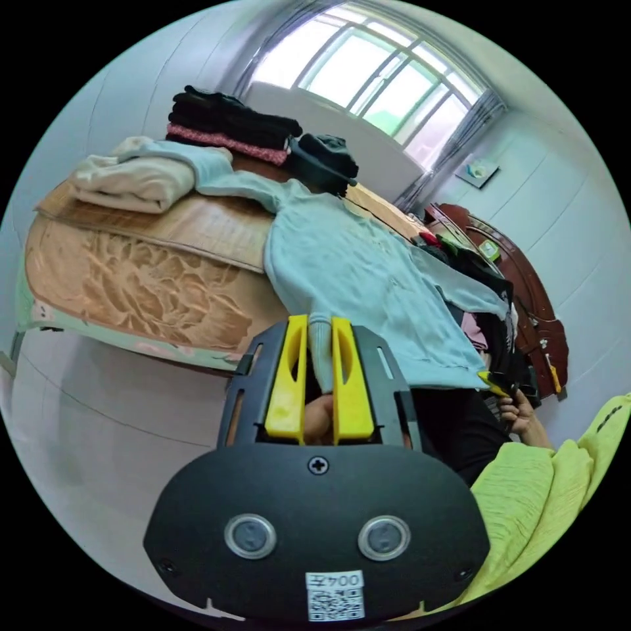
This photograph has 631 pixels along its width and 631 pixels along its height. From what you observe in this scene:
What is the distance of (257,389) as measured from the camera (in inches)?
2.90

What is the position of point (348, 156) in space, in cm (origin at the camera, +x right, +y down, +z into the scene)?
(15.4, -82.0, 69.9)

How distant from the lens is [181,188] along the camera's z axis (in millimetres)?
274

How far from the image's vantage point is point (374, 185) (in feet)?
8.280

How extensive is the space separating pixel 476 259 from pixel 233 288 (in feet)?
4.205

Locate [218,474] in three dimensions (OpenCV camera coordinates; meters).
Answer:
(-0.031, 0.048, 0.040)

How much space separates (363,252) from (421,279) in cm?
34.0

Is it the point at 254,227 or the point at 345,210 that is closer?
the point at 254,227

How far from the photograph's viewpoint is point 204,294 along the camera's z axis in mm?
288

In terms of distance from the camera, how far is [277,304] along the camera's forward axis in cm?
34.3

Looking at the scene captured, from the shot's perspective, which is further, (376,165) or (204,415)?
(376,165)

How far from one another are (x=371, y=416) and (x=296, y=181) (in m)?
0.802

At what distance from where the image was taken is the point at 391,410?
0.221ft

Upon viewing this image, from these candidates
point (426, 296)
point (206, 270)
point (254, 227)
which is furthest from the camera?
point (426, 296)

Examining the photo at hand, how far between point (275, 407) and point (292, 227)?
1.522ft

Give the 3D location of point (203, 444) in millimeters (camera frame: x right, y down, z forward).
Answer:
(-485, 527, 593)

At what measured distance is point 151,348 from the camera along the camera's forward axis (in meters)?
0.338

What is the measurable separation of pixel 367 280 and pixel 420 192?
3.439m

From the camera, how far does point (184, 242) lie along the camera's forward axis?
0.261 m

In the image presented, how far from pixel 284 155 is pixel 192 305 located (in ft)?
2.953

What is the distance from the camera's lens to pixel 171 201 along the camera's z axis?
0.837 ft

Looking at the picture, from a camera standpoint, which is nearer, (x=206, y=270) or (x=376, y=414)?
(x=376, y=414)

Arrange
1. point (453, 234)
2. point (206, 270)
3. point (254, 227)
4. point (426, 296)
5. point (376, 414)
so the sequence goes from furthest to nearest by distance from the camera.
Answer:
point (453, 234) > point (426, 296) > point (254, 227) > point (206, 270) > point (376, 414)
